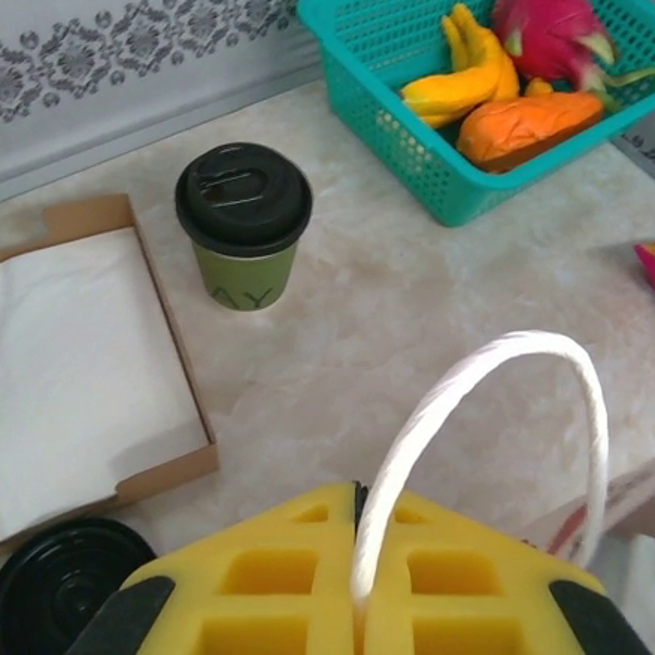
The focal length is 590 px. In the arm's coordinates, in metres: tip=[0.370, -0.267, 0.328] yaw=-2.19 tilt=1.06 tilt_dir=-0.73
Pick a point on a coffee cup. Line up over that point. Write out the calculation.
Coffee cup: at (243, 223)
Where the gripper would land: (362, 516)
Error right in the picture ≈ -0.038 m
Error up in the picture ≈ 0.215 m
Picture right, in the arm's axes = (cos(yaw), sin(yaw)) = (cos(-2.19), sin(-2.19)) = (-0.580, -0.814)
Picture up, in the arm's axes = (-sin(yaw), cos(yaw)) = (0.814, -0.580)
Move = error right * picture right + error up * picture up = -0.038 * (-0.580, -0.814) + 0.215 * (0.814, -0.580) = (0.197, -0.094) m
Goal = tip + move = (0.370, -0.267) + (0.197, -0.094) = (0.567, -0.361) m
Distance to move = sqrt(0.197^2 + (-0.094)^2) = 0.218 m
Lined up before moving (within 0.02 m)? 0.218 >= 0.02, so no
